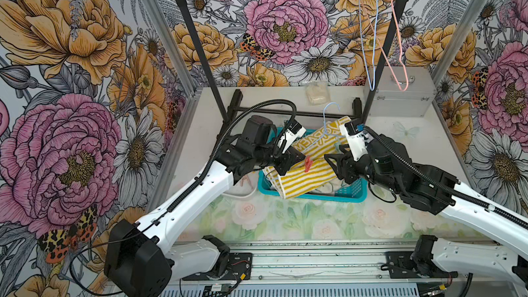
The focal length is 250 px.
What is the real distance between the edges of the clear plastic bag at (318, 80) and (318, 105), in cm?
13.6
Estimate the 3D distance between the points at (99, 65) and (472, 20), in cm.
127.4
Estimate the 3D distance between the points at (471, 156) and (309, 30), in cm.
82.0
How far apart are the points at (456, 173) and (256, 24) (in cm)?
98.0
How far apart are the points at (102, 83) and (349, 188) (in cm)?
84.1
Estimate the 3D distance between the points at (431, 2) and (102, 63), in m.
1.12
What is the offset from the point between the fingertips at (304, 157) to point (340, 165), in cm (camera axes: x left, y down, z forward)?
-8.4, -1.1, -16.5
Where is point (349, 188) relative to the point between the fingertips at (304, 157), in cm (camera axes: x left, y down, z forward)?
-16.5, 13.8, 14.4
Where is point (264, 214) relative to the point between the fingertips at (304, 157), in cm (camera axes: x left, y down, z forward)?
13.3, 21.0, 9.3
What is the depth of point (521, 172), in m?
0.77
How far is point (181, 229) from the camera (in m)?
0.46
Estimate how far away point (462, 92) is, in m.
1.04
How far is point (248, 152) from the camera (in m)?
0.60
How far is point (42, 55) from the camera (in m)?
0.55
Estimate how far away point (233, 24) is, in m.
1.01
